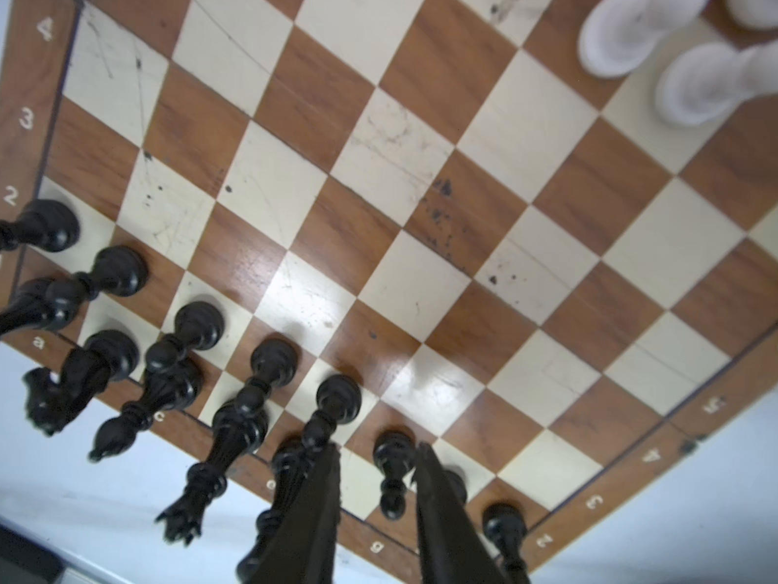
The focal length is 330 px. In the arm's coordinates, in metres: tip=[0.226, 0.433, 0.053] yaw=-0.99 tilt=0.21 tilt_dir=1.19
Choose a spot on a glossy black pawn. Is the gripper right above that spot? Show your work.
Glossy black pawn: at (393, 471)
Going straight down, the gripper lands at: (378, 406)
Error right in the picture ≈ 0.006 m
Error up in the picture ≈ -0.016 m
Picture right, in the arm's axes = (cos(yaw), sin(yaw)) = (cos(-0.99), sin(-0.99)) = (0.549, -0.836)
Picture up, in the arm's axes = (-sin(yaw), cos(yaw)) = (0.836, 0.549)
Move = error right * picture right + error up * picture up = 0.006 * (0.549, -0.836) + (-0.016) * (0.836, 0.549) = (-0.010, -0.014) m
New position = tip + move = (0.226, 0.433) + (-0.010, -0.014) = (0.216, 0.419) m
Distance to move = sqrt((-0.010)^2 + (-0.014)^2) = 0.017 m
Lined up (within 0.02 m)? 0.017 < 0.02, so yes
